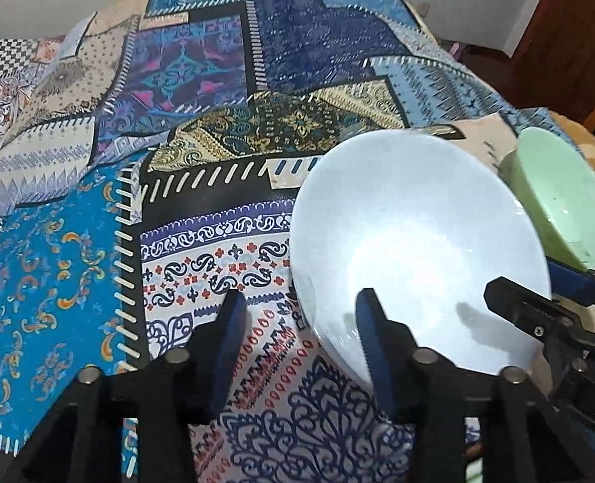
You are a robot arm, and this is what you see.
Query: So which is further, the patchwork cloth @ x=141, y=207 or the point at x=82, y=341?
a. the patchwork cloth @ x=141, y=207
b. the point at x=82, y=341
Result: a.
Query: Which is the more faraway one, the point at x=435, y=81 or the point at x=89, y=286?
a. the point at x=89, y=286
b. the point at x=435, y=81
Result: b.
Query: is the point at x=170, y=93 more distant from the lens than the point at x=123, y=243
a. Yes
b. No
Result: a.
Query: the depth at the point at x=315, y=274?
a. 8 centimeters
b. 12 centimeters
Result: b.
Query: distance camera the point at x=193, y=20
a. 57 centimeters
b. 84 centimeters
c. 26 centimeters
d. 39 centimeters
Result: d.
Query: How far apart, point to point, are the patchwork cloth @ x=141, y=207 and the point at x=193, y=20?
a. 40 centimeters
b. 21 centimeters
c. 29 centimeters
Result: a.
